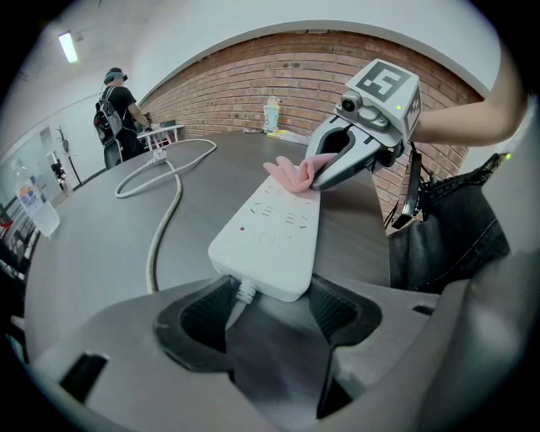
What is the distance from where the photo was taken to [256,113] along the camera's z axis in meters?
0.801

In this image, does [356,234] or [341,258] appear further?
[356,234]

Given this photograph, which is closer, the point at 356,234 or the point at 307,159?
the point at 307,159

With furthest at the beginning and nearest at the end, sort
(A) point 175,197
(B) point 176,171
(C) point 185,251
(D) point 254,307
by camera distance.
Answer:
(B) point 176,171 → (A) point 175,197 → (C) point 185,251 → (D) point 254,307

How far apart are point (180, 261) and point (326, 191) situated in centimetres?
26.2

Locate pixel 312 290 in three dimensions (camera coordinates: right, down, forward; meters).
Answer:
(0.035, 0.064, 0.094)

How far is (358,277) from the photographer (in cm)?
11.7

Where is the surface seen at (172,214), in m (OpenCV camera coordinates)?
(-0.142, 0.001, 0.157)

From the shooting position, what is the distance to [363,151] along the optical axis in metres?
0.127

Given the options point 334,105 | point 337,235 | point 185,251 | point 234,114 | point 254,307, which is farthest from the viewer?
point 234,114

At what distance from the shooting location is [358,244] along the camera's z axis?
0.152 m

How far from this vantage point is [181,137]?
1.462m

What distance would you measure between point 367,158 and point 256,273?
0.571 ft

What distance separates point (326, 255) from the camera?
0.136 meters

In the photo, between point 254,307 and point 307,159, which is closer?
point 254,307

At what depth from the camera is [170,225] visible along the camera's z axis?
14.3cm

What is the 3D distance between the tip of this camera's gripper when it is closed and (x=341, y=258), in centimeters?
7.8

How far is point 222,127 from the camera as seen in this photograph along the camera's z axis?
1.029 metres

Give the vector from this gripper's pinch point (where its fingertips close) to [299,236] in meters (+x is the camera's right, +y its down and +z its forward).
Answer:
(0.018, -0.033, 0.005)

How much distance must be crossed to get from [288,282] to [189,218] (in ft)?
0.488

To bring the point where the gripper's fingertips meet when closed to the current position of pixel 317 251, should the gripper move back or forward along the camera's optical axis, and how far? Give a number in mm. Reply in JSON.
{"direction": "forward", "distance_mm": 29}

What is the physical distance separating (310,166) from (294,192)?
44 millimetres

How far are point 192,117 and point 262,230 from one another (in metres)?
1.806

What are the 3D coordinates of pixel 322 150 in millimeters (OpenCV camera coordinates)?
(75, -92, 165)

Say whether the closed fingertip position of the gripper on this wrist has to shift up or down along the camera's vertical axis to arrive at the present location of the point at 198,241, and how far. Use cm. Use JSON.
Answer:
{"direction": "up", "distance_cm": 2.2}

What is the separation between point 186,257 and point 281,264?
10.0 centimetres

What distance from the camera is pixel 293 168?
0.611 feet
